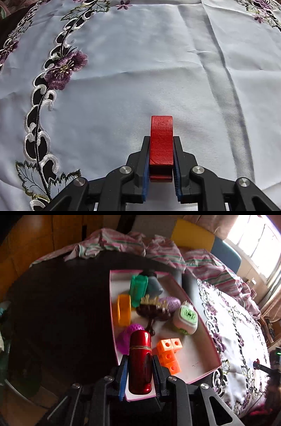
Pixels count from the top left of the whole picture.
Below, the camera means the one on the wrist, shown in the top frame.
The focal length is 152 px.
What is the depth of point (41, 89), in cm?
14.3
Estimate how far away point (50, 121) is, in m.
0.128
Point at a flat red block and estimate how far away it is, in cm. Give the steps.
Position in the image: (161, 145)
Opposite edges: (149, 148), (173, 149)
Size in pixels = √((173 − 149)² + (149 − 148)²) = 24 px
True size ≈ 1.6 cm
Depth = focal length × true size / size in pixels = 152 × 1.6 / 24 = 10.1 cm
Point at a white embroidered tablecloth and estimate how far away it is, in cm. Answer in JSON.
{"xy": [164, 65], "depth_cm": 16.5}
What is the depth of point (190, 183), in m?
0.071
